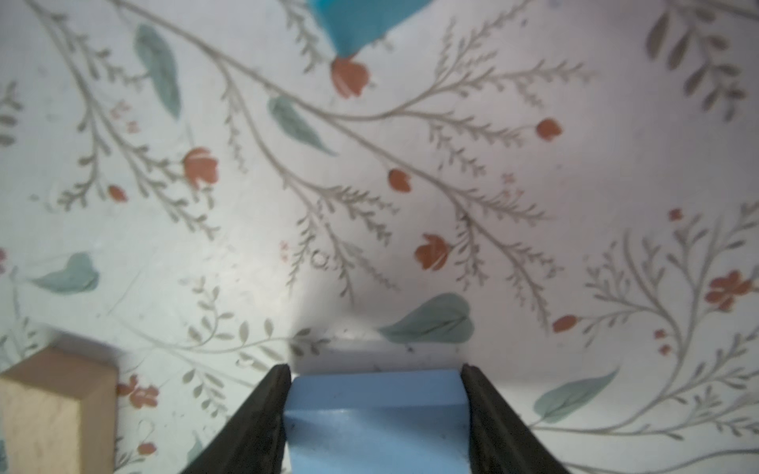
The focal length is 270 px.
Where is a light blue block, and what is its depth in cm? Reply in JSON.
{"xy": [365, 423], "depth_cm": 8.4}
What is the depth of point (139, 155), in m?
0.083
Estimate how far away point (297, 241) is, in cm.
8.8
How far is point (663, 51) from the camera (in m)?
0.070
